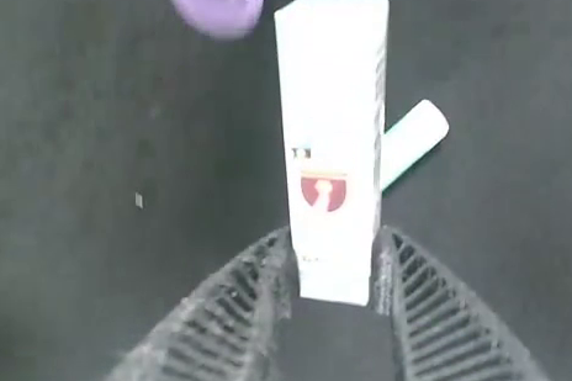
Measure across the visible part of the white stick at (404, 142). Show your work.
Physical size ≈ 2.2 cm
Opposite edges: (390, 127), (420, 159)
Apparent size = √((420 − 390)² + (159 − 127)²) = 44 px
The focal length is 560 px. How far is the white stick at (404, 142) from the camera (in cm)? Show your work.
Depth = focal length × physical size / apparent size = 560 × 2.2 / 44 = 28.0 cm
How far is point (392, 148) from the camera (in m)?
0.281
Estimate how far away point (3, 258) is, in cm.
26.6
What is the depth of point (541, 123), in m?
0.298
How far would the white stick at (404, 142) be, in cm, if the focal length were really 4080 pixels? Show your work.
Depth = focal length × physical size / apparent size = 4080 × 2.2 / 44 = 204.0 cm
